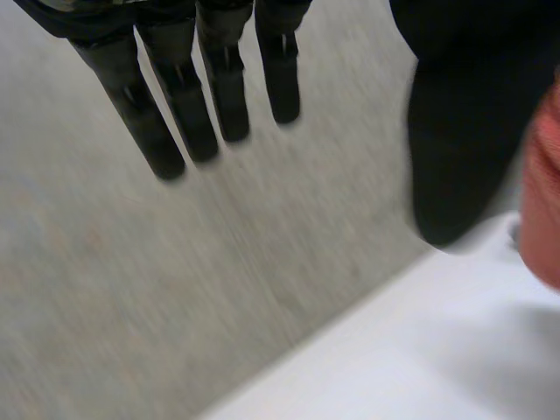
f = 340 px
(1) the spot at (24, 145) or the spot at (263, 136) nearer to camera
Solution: spot at (24, 145)
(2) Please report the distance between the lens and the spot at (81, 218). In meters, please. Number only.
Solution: 0.645
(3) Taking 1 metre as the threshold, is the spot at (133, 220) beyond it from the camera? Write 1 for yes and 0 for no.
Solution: 0
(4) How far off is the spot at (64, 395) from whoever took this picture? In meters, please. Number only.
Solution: 0.609
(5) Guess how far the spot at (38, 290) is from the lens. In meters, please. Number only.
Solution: 0.612
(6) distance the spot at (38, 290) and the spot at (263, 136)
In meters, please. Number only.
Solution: 0.534
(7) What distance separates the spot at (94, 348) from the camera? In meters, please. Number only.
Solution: 0.631
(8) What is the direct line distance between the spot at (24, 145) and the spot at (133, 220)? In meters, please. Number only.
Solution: 0.232
